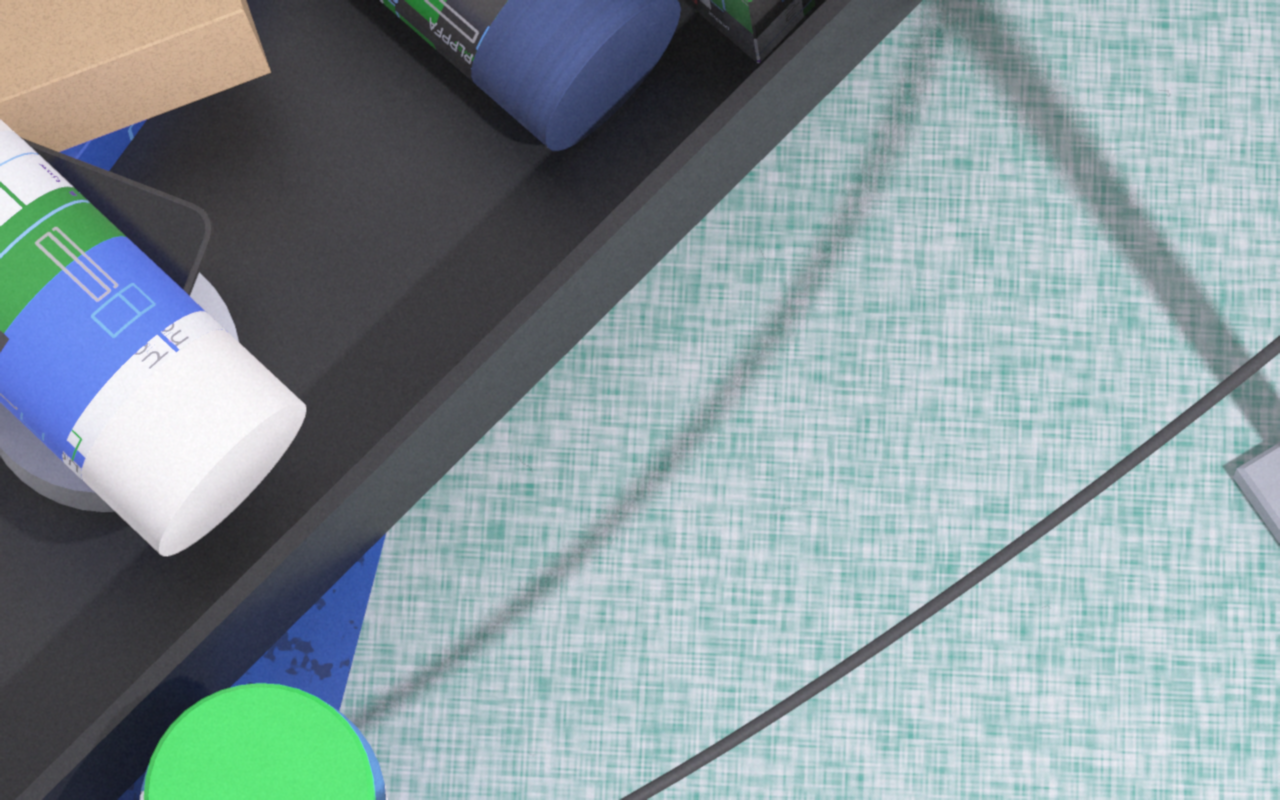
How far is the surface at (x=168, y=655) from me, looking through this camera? 1.64 m
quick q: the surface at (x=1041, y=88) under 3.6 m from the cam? yes
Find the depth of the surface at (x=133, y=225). 1.71 m
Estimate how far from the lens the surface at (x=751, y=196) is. 1.78 m
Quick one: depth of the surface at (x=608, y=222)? 1.70 m
